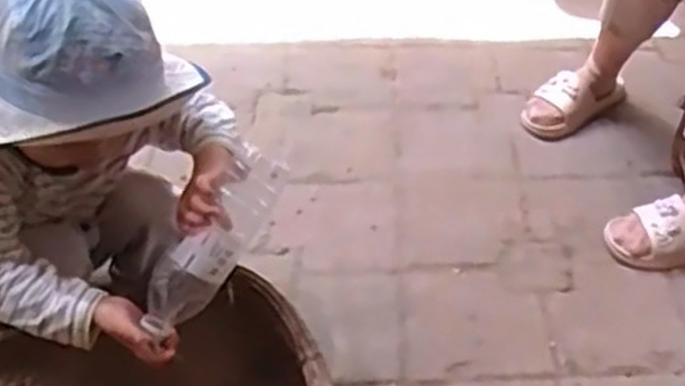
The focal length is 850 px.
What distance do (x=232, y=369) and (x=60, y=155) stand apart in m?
0.32

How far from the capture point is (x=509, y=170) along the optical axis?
4.851 feet

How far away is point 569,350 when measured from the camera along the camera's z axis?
1154 millimetres

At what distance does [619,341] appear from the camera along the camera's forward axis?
1.16 metres

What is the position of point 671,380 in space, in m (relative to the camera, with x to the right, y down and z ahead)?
(0.447, 0.257, 1.109)

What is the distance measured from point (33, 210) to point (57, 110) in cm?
20.3

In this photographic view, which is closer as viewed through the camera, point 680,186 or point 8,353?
point 8,353

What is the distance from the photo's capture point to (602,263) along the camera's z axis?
128.9 centimetres

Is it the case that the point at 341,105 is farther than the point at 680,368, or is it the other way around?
the point at 341,105

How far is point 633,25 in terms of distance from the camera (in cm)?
134.5

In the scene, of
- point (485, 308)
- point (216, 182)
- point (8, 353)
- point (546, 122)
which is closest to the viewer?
point (216, 182)

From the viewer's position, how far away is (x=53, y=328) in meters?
0.97

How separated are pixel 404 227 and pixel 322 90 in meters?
0.44

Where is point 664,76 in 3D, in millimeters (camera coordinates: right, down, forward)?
(678, -246, 1700)

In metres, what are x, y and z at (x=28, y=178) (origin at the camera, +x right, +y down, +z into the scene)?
(-0.327, -0.017, 1.001)

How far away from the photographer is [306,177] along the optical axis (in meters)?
1.45

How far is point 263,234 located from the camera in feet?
4.51

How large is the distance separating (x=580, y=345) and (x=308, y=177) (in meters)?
0.54

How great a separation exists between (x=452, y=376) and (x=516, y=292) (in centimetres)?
17.9

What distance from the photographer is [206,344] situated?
108.7cm

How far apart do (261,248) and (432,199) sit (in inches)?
11.21

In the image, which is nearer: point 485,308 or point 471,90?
point 485,308

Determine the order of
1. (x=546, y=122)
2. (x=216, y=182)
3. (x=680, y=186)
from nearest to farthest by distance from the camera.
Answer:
1. (x=216, y=182)
2. (x=680, y=186)
3. (x=546, y=122)
